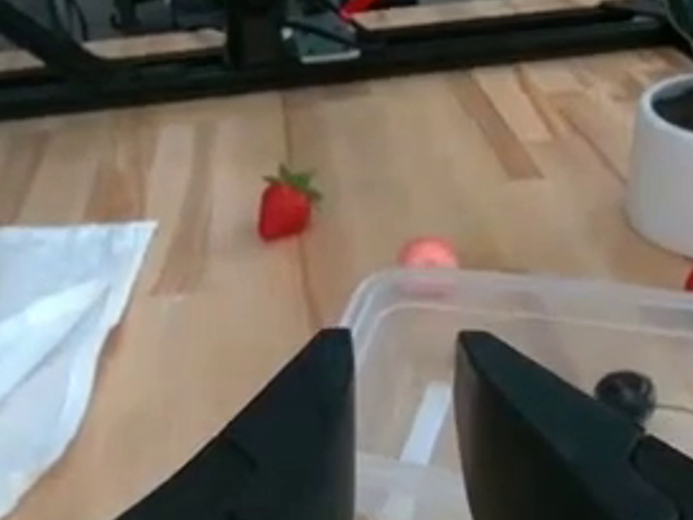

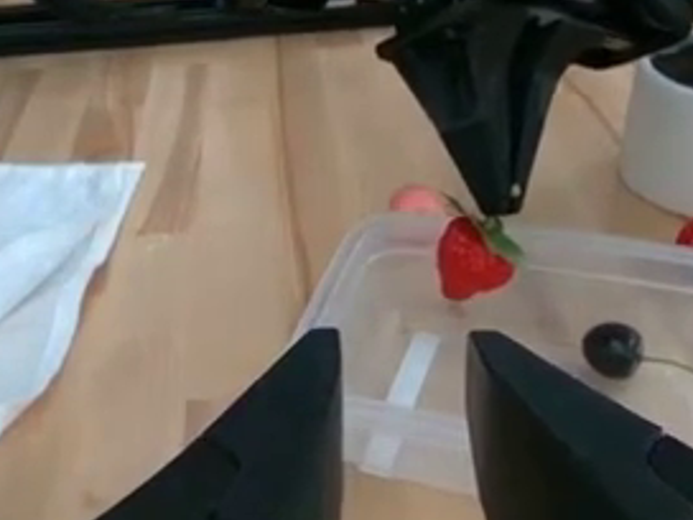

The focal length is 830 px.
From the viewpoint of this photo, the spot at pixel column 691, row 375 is 35 cm away.
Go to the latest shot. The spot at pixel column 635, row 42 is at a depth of 29 cm.
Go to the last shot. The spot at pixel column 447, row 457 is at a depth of 31 cm.
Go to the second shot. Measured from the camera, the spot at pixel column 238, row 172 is 52 cm away.
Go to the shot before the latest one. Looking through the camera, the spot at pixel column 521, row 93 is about 67 cm away.
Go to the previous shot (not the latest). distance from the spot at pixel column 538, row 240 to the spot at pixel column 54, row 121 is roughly 42 cm
